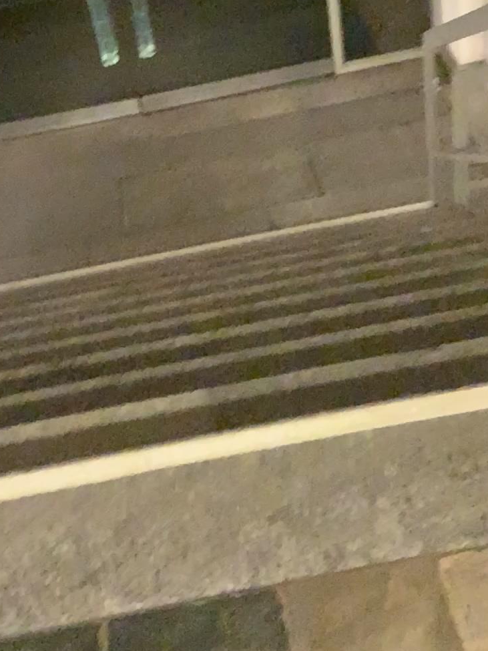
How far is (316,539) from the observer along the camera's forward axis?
173cm

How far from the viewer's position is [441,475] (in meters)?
1.80

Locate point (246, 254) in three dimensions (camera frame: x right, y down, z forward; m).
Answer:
(0.01, -0.28, 4.24)

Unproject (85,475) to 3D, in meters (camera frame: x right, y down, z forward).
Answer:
(-0.28, 0.26, 1.90)

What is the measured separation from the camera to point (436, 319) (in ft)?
8.37

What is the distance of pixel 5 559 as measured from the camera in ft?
5.88

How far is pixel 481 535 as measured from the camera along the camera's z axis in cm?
171

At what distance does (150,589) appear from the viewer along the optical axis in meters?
1.71

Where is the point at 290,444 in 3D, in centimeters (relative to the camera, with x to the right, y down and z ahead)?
(8, 20, 190)

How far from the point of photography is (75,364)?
2881 millimetres

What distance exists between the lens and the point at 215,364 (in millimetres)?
2569

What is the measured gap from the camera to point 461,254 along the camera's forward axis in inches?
132
